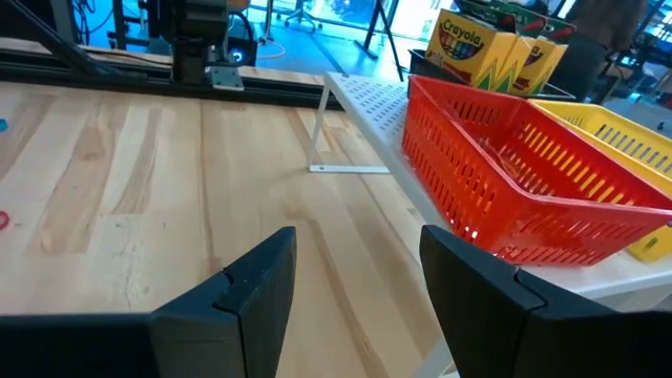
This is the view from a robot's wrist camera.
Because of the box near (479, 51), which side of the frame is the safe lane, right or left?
left
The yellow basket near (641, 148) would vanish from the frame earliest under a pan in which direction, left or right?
left
